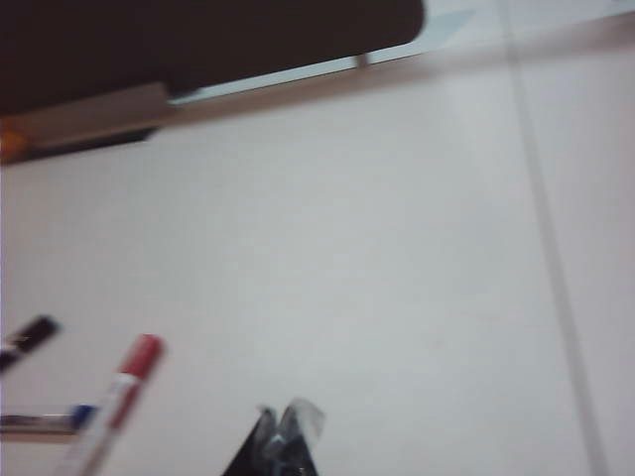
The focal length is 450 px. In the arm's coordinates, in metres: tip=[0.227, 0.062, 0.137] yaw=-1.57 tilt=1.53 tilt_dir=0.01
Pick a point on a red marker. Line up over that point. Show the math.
Red marker: at (93, 440)
Going straight down, the gripper lands: below the picture
Gap right in the picture ≈ -0.163 m
Gap up in the picture ≈ 0.091 m
Picture right, in the arm's axes = (cos(yaw), sin(yaw)) = (cos(-1.57), sin(-1.57)) = (0.001, -1.000)
Picture up, in the arm's axes = (-sin(yaw), cos(yaw)) = (1.000, 0.001)
Move = gap right * picture right + gap up * picture up = -0.163 * (0.001, -1.000) + 0.091 * (1.000, 0.001) = (0.091, 0.163) m
Goal = tip + move = (0.227, 0.062) + (0.091, 0.163) = (0.318, 0.225) m
Length of the move = sqrt(0.091^2 + 0.163^2) = 0.187 m
Lined up already (within 0.02 m)? 0.187 >= 0.02, so no
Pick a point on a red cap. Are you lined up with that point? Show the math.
Red cap: at (146, 349)
Going straight down, the gripper lands: below the picture
Gap right in the picture ≈ -0.148 m
Gap up in the picture ≈ 0.151 m
Picture right, in the arm's axes = (cos(yaw), sin(yaw)) = (cos(-1.57), sin(-1.57)) = (0.001, -1.000)
Picture up, in the arm's axes = (-sin(yaw), cos(yaw)) = (1.000, 0.001)
Move = gap right * picture right + gap up * picture up = -0.148 * (0.001, -1.000) + 0.151 * (1.000, 0.001) = (0.151, 0.148) m
Goal = tip + move = (0.227, 0.062) + (0.151, 0.148) = (0.378, 0.210) m
Length of the move = sqrt(0.151^2 + 0.148^2) = 0.211 m
Lined up (within 0.02 m)? 0.211 >= 0.02, so no
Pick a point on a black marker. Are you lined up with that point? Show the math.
Black marker: at (21, 342)
Going straight down, the gripper lands: below the picture
Gap right in the picture ≈ -0.274 m
Gap up in the picture ≈ 0.187 m
Picture right, in the arm's axes = (cos(yaw), sin(yaw)) = (cos(-1.57), sin(-1.57)) = (0.001, -1.000)
Picture up, in the arm's axes = (-sin(yaw), cos(yaw)) = (1.000, 0.001)
Move = gap right * picture right + gap up * picture up = -0.274 * (0.001, -1.000) + 0.187 * (1.000, 0.001) = (0.187, 0.274) m
Goal = tip + move = (0.227, 0.062) + (0.187, 0.274) = (0.414, 0.336) m
Length of the move = sqrt(0.187^2 + 0.274^2) = 0.332 m
Lined up (within 0.02 m)? 0.332 >= 0.02, so no
